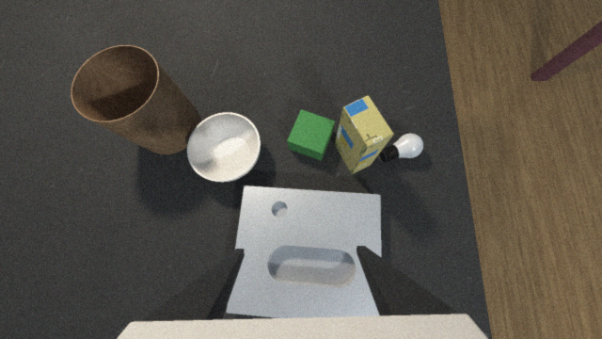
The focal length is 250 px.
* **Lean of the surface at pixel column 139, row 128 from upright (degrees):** 1
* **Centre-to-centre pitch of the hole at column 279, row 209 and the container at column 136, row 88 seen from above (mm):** 192
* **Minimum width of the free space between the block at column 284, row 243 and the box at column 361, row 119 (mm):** 27
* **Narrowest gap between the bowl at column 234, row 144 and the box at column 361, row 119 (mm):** 89
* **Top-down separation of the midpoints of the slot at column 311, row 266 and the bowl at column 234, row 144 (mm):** 165
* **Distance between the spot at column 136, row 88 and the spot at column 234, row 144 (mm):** 137
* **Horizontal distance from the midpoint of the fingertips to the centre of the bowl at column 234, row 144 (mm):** 146
